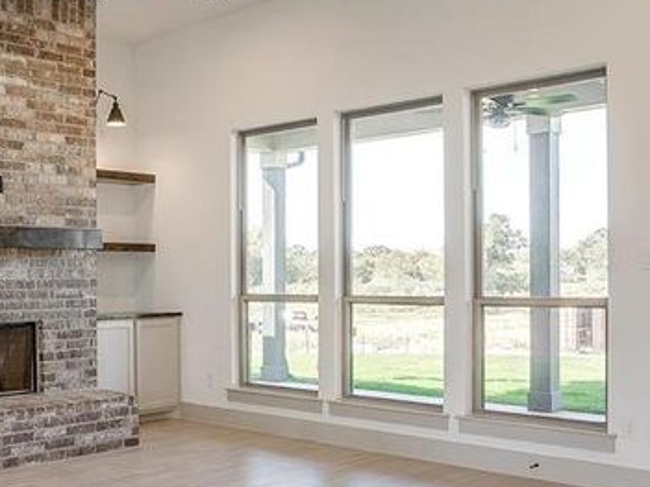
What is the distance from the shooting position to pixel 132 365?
6785 millimetres

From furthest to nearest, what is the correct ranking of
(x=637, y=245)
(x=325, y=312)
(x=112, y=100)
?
1. (x=112, y=100)
2. (x=325, y=312)
3. (x=637, y=245)

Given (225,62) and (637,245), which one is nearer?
(637,245)

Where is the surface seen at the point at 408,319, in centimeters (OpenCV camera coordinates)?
(54, 52, 600)

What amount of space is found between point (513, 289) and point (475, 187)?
2.28 feet

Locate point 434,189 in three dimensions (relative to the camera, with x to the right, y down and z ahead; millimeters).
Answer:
(692, -344, 5941)

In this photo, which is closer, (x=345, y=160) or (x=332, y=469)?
(x=332, y=469)

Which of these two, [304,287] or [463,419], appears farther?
[304,287]

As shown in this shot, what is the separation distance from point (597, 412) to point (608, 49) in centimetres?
203

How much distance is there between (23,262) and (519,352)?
3361 mm

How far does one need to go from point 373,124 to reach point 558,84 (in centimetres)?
135

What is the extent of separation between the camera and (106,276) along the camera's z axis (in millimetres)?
7333

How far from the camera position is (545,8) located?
17.5ft

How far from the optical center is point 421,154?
6043 millimetres

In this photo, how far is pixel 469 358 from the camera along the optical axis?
5.61 meters

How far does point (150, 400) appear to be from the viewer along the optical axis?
6924 mm

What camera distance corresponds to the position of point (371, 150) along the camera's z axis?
6321mm

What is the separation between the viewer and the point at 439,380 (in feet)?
19.1

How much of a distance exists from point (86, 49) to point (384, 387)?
3.32 metres

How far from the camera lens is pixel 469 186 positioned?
5702 mm

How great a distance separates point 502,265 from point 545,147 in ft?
2.47

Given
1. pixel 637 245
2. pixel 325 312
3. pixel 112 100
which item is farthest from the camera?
pixel 112 100

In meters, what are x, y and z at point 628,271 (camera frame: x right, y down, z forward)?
(1.61, 0.16, 5.00)
